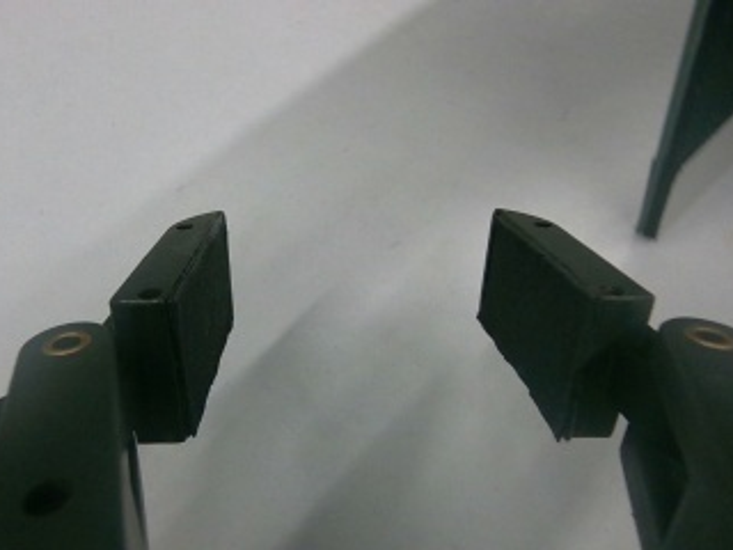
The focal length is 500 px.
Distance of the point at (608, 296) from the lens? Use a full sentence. The range from the camera to the point at (608, 296) is 7.5cm.
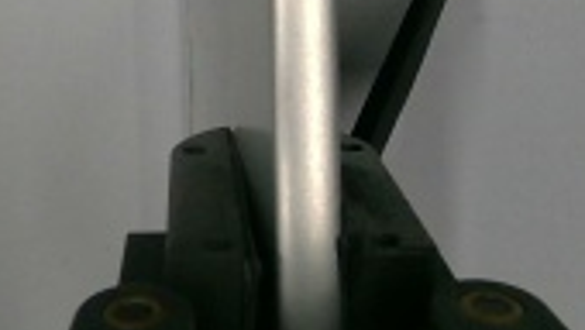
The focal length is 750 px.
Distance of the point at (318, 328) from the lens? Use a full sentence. The range from the camera to the point at (318, 328) is 7.7cm.
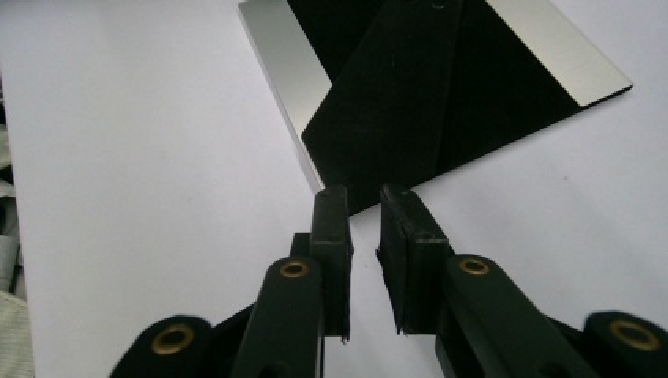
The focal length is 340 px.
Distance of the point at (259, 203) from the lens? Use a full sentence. The range from the camera to the point at (259, 203) is 17.0cm.
